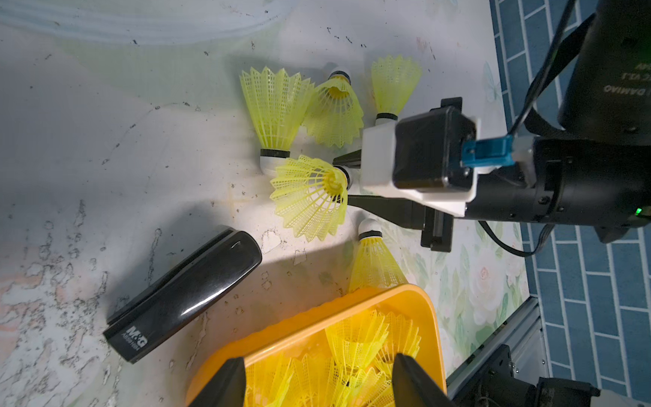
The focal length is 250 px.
- the spot at column 78, row 296 or the spot at column 306, row 280 nearer camera: The spot at column 78, row 296
- camera range to the spot at column 130, row 366: 0.165 meters
- range offset the spot at column 335, row 328 behind the spot at column 95, row 374: 0.065 meters
- depth of the spot at column 290, row 43: 0.271 meters
